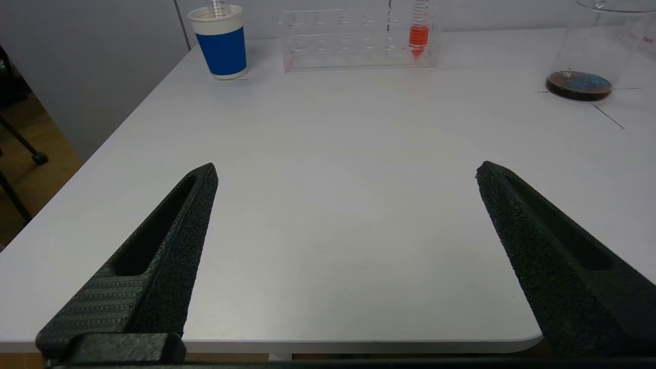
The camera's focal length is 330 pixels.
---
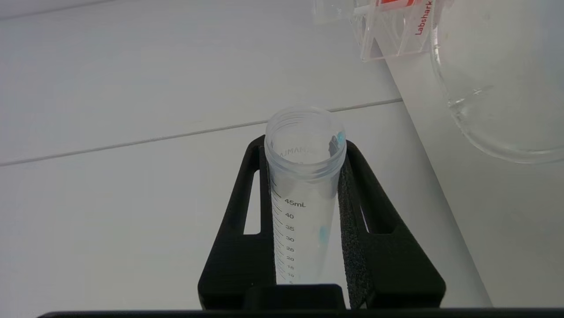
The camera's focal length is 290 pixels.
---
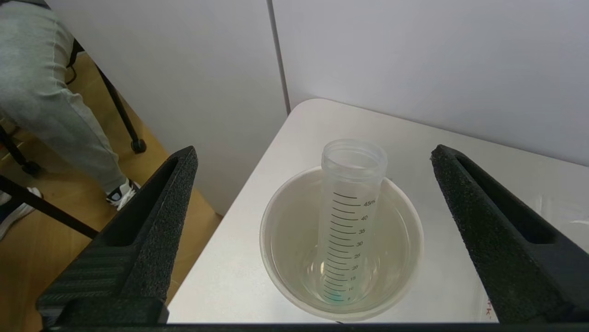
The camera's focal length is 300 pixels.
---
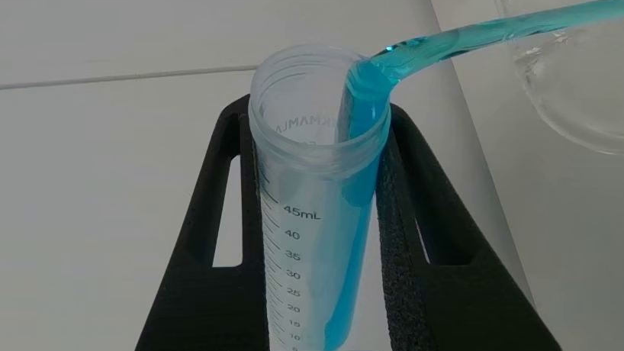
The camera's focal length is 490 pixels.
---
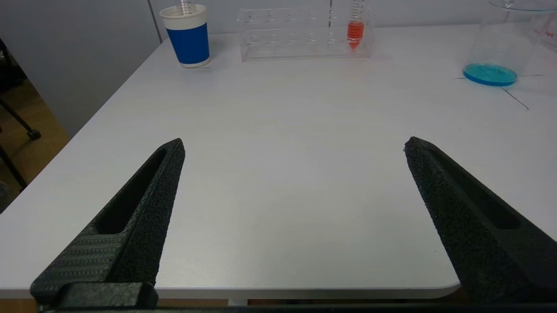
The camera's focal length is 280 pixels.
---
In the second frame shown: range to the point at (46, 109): 49cm
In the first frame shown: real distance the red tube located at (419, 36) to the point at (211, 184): 48cm
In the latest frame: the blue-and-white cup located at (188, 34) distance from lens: 48cm
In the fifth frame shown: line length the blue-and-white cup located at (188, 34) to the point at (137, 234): 48cm
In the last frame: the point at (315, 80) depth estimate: 46cm
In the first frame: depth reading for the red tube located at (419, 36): 50cm
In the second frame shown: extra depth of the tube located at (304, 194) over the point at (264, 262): 4cm
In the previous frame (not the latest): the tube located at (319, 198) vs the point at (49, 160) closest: The tube located at (319, 198)
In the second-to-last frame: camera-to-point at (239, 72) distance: 42cm
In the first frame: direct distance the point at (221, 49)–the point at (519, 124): 42cm
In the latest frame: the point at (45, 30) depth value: 71cm
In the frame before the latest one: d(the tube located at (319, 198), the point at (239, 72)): 32cm
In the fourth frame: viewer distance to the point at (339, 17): 45cm
